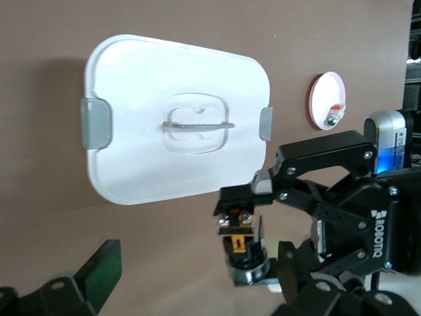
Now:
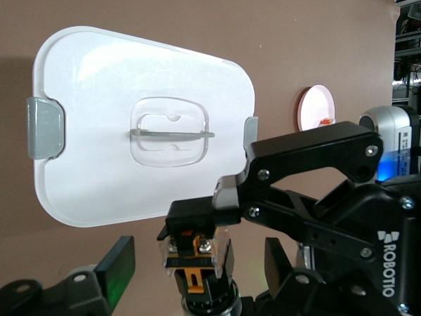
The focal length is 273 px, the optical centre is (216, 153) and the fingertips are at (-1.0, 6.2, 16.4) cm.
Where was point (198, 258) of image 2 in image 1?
[242, 228]
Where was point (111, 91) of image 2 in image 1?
[147, 90]
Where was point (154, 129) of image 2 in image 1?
[183, 122]
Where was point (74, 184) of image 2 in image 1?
[119, 169]
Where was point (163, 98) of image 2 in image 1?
[190, 94]
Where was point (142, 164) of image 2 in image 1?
[173, 152]
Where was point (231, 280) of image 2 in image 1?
[262, 245]
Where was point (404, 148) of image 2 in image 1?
[400, 145]
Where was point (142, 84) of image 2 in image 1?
[172, 82]
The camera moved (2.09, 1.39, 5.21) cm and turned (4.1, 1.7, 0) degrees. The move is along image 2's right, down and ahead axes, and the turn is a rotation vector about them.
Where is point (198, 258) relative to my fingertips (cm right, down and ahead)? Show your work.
Same point in image 1: (242, 228)
Lens distortion: small
Without the rotation = (242, 228) rotated by (-4.1, -1.7, 0) degrees = (234, 249)
Shift in x = 234 - 198 = 36 px
Pixels from centre = 234 - 216 = 18 px
Depth = (focal length * move right - pixels from centre * move ahead) / shift = (273 * 2.09 - 18 * 5.21) / 36 = (570.57 - 93.78) / 36 = 476.79 / 36 = 13.2 cm
Right of the camera = (x - centre x) * depth / focal length = (198 - 216) * 13.2 / 273 = -0.9 cm
Down from the camera = (y - centre y) * depth / focal length = (258 - 153) * 13.2 / 273 = 5.1 cm
From the fingertips = (right, down, depth) - fingertips = (-0.9, 5.1, 13.2) - (-1.0, 6.2, 16.4) = (0.1, -1.1, -3.2) cm
Between the fingers? maybe
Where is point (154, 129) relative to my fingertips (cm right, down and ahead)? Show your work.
Same point in image 1: (183, 122)
Lens distortion: small
Without the rotation = (183, 122) rotated by (-4.1, -1.7, 0) degrees = (175, 142)
Shift in x = 175 - 154 = 21 px
Pixels from centre = 175 - 216 = -41 px
Depth = (focal length * move right - pixels from centre * move ahead) / shift = (273 * 2.09 - (-41) * 5.21) / 21 = (570.57 - (-213.61)) / 21 = 784.18 / 21 = 37.3 cm
Right of the camera = (x - centre x) * depth / focal length = (154 - 216) * 37.3 / 273 = -8.5 cm
Down from the camera = (y - centre y) * depth / focal length = (129 - 153) * 37.3 / 273 = -3.3 cm
From the fingertips = (right, down, depth) - fingertips = (-8.5, -3.3, 37.3) - (-1.0, 6.2, 16.4) = (-7.5, -9.5, 20.9) cm
Between the fingers? no
